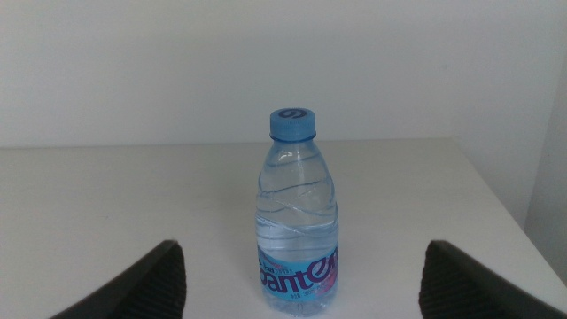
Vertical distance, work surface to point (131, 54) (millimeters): 146
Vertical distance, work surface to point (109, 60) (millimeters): 137
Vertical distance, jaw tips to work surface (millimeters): 172
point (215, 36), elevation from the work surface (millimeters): 167
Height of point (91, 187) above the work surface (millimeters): 0
